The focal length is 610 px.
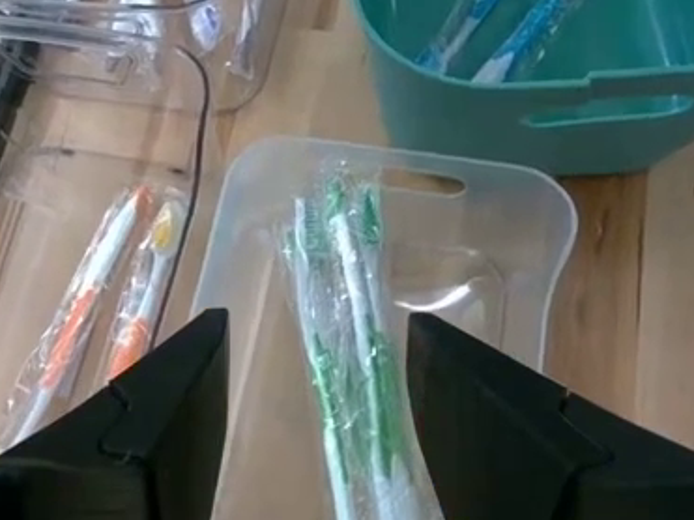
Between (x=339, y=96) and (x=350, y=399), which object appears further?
(x=339, y=96)

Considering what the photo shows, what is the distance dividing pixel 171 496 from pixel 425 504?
0.747 ft

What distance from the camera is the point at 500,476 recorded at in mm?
75

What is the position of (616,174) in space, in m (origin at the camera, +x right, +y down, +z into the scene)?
(0.139, -0.045, 0.337)

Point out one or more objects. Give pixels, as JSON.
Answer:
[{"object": "clear bin", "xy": [513, 221]}]

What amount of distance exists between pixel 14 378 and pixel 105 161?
13.4 centimetres

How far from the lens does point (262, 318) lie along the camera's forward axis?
0.32 m

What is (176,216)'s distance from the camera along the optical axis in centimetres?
32.8

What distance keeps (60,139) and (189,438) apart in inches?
13.11

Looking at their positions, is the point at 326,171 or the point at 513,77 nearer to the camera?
the point at 326,171

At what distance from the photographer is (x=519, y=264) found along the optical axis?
1.061 feet

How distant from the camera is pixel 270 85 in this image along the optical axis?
0.36 metres

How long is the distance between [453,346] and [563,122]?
0.19 m

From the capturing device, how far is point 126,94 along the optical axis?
35.8 cm

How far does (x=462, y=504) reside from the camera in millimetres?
85

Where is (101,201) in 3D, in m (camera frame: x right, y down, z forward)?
(-0.143, -0.034, 0.337)

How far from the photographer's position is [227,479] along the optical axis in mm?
293

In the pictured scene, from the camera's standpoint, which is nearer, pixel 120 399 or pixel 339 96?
pixel 120 399
